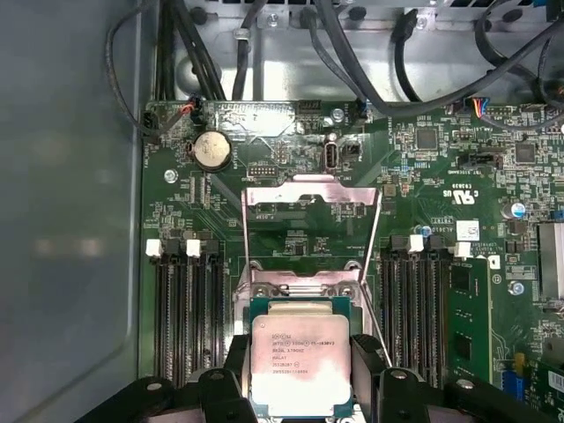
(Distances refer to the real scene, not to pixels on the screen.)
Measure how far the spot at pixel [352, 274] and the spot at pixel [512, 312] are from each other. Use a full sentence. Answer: A straight line from the spot at pixel [352, 274] to the spot at pixel [512, 312] would be 94 mm long.
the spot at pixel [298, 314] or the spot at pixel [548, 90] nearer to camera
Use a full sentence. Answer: Between the spot at pixel [298, 314] and the spot at pixel [548, 90], the lens is nearest to the spot at pixel [298, 314].
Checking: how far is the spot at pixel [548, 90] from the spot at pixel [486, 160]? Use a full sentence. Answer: The direct distance between the spot at pixel [548, 90] and the spot at pixel [486, 160] works out to 67 mm.
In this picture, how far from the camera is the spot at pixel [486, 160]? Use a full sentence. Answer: From the lens, the spot at pixel [486, 160] is about 192 mm away.
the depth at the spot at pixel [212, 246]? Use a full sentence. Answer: In camera coordinates, the spot at pixel [212, 246] has a depth of 177 mm.
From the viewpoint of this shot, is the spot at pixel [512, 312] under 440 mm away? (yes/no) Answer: yes
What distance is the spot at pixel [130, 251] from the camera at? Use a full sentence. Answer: Measured from the camera, the spot at pixel [130, 251] is 187 mm away.
